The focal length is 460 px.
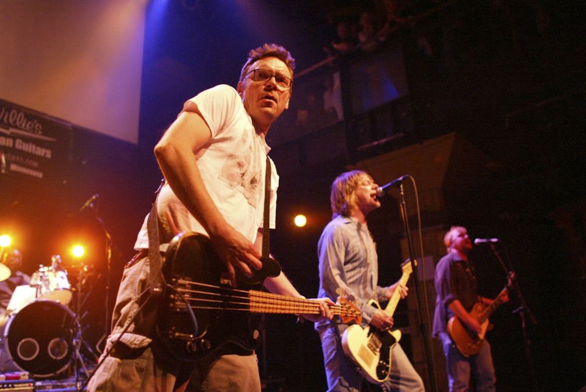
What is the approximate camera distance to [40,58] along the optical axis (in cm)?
794

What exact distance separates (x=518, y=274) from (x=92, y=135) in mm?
10122

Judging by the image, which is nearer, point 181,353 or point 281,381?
point 181,353

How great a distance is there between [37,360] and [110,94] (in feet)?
16.4

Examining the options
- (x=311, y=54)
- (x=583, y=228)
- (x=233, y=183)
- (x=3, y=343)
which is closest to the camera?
(x=233, y=183)

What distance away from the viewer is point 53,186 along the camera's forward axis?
9.13 metres

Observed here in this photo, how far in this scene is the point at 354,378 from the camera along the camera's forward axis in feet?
12.4

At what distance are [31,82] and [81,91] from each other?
88 cm

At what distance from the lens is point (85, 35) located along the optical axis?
833cm

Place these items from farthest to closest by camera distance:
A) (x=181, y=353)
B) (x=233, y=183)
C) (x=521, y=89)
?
1. (x=521, y=89)
2. (x=233, y=183)
3. (x=181, y=353)

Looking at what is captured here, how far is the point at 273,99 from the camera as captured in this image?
2.39m

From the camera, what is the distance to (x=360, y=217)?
4715 mm

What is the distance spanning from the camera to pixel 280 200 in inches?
480

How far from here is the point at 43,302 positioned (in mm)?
6652

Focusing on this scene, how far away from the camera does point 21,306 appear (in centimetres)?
683

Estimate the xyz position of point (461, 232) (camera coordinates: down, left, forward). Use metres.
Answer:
(0.60, -2.76, 7.54)

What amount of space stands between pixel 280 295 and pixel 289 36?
40.3ft

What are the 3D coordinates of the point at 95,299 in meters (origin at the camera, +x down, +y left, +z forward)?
(2.26, 4.33, 10.12)

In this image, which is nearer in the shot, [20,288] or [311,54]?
[20,288]

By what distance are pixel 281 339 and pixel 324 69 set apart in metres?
7.36

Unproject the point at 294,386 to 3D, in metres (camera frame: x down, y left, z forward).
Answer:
(4.29, -0.04, 10.42)

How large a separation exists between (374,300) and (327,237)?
715 millimetres

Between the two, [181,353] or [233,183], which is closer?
[181,353]
